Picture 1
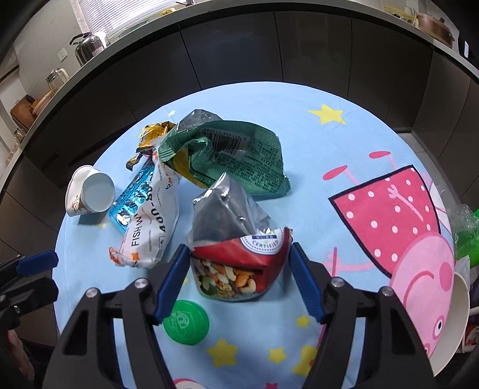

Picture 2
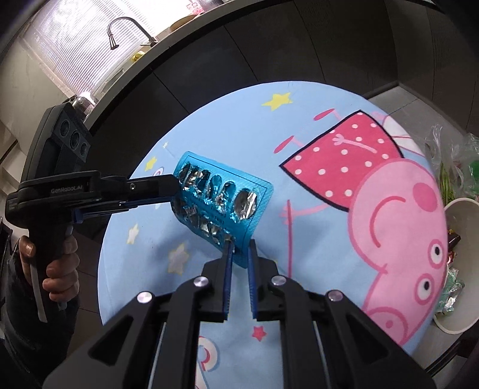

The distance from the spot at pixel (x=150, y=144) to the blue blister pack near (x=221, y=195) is 33.2 inches.
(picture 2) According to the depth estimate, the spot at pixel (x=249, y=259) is 4.0 inches from the camera.
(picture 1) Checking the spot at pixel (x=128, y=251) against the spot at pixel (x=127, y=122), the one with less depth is the spot at pixel (x=128, y=251).
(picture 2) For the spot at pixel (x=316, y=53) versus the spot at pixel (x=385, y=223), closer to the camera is the spot at pixel (x=385, y=223).
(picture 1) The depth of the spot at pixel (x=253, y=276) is 3.9 inches.
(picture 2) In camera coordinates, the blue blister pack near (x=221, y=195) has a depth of 5.0 inches.
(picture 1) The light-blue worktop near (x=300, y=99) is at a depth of 9.4 inches.
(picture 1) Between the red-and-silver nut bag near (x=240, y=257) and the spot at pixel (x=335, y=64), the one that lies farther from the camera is the spot at pixel (x=335, y=64).
